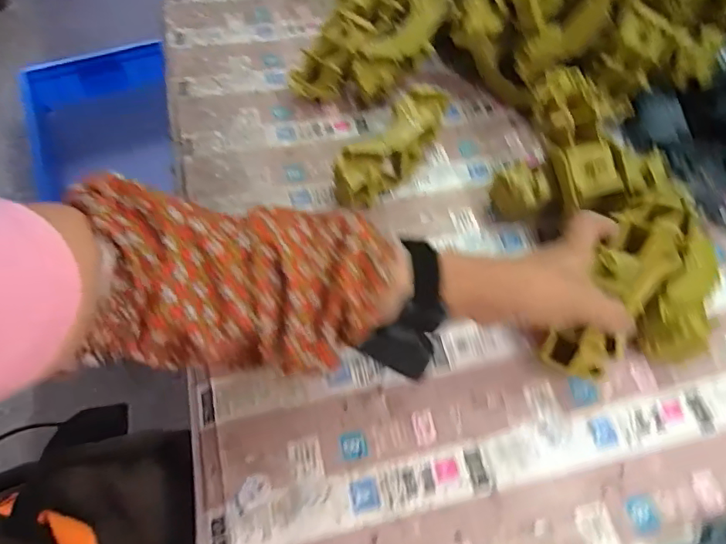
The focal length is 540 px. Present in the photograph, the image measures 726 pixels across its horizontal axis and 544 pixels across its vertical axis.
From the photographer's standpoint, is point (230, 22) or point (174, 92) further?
point (230, 22)

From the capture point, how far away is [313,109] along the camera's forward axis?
24.62 inches

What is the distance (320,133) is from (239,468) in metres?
0.366

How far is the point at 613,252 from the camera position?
1.387 ft

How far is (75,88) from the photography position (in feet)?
5.617

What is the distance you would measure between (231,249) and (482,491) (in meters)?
0.249

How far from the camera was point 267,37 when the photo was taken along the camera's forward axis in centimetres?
71.1

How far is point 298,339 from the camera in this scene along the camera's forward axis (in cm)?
33.6

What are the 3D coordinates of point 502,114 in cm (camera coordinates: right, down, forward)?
(16.4, -18.5, 62.7)

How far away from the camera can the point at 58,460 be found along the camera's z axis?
46.8 cm

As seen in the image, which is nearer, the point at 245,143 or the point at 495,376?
the point at 495,376

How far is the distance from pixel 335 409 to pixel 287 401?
0.038m

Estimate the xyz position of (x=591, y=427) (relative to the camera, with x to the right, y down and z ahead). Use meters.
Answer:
(0.178, 0.122, 0.420)

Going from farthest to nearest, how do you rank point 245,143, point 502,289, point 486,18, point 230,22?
1. point 230,22
2. point 245,143
3. point 486,18
4. point 502,289

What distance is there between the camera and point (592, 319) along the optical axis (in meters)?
0.377

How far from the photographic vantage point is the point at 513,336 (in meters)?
0.465

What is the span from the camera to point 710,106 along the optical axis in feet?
1.816

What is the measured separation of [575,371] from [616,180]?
180 mm

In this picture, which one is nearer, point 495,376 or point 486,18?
point 495,376

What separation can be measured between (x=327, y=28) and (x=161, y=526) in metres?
0.533

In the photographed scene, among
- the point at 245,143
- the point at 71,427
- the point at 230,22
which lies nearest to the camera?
the point at 71,427

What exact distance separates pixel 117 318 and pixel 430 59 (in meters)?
0.508

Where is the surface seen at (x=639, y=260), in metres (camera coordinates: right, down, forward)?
(0.219, -0.009, 0.422)
